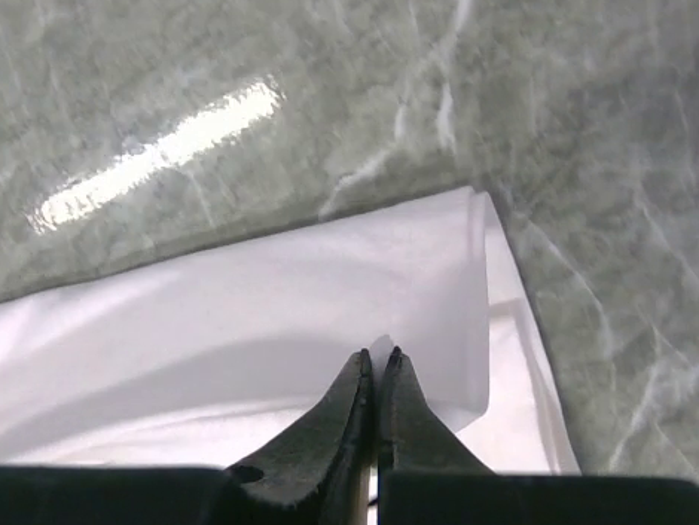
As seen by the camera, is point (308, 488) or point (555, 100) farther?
point (555, 100)

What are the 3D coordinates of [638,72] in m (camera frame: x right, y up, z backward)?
(0.096, 0.063, -0.188)

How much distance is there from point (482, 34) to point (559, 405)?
0.15m

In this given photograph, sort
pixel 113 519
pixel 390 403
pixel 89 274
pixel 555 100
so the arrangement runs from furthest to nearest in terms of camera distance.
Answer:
1. pixel 89 274
2. pixel 555 100
3. pixel 390 403
4. pixel 113 519

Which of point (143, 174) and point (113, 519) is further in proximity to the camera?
point (143, 174)

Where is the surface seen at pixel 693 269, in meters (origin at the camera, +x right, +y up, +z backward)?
(0.127, -0.003, -0.205)

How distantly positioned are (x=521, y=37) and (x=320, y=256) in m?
0.10

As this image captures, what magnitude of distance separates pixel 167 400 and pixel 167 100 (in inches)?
4.74

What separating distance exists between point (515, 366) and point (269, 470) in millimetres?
171

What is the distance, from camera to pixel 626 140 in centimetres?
19.6

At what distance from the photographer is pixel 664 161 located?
0.642ft

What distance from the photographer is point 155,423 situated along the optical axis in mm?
252

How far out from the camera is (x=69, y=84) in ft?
0.73

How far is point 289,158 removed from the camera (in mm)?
217

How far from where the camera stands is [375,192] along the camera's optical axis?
0.22 m

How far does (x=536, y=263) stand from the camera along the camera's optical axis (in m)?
0.21

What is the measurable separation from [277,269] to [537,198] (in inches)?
3.99

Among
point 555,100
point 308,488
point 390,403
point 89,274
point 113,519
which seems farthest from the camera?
point 89,274

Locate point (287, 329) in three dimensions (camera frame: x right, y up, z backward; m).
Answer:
(-0.024, -0.027, -0.233)

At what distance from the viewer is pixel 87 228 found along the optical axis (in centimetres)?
24.0

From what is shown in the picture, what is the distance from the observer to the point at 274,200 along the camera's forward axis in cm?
22.3

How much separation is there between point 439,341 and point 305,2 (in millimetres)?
129

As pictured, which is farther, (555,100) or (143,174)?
(143,174)
